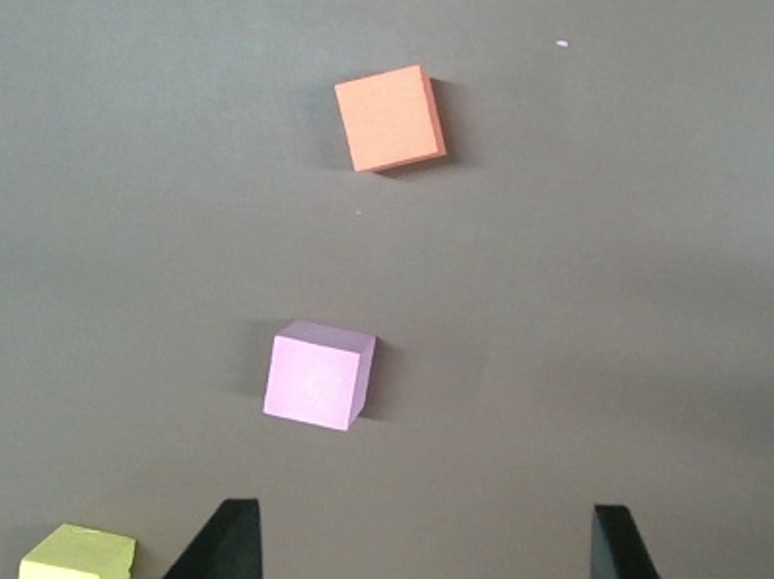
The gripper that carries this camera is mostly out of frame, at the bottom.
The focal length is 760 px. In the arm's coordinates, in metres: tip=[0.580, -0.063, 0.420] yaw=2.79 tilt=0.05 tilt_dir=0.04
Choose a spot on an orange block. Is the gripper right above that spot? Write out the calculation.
Orange block: at (391, 119)
Going straight down, the gripper lands at: (486, 295)
Gap right in the image: about -0.058 m
Gap up in the image: about 0.130 m
Image right, in the arm's axes = (cos(yaw), sin(yaw)) = (cos(2.79), sin(2.79)) = (-0.939, 0.344)
Image up, in the arm's axes = (-sin(yaw), cos(yaw)) = (-0.344, -0.939)
Move = gap right * image right + gap up * image up = -0.058 * (-0.939, 0.344) + 0.130 * (-0.344, -0.939) = (0.010, -0.142) m
New position = tip + move = (0.580, -0.063) + (0.010, -0.142) = (0.590, -0.205) m
Length of the move = sqrt(0.010^2 + (-0.142)^2) = 0.142 m
Lined up (within 0.02 m)? 0.142 >= 0.02, so no
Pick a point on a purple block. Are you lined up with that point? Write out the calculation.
Purple block: at (321, 364)
Going straight down, the gripper lands at: (486, 295)
Gap right in the image: about -0.117 m
Gap up in the image: about -0.040 m
Image right, in the arm's axes = (cos(yaw), sin(yaw)) = (cos(2.79), sin(2.79)) = (-0.939, 0.344)
Image up, in the arm's axes = (-sin(yaw), cos(yaw)) = (-0.344, -0.939)
Move = gap right * image right + gap up * image up = -0.117 * (-0.939, 0.344) + (-0.040) * (-0.344, -0.939) = (0.124, -0.003) m
New position = tip + move = (0.580, -0.063) + (0.124, -0.003) = (0.704, -0.066) m
Length of the move = sqrt(0.124^2 + (-0.003)^2) = 0.124 m
Lined up (within 0.02 m)? 0.124 >= 0.02, so no
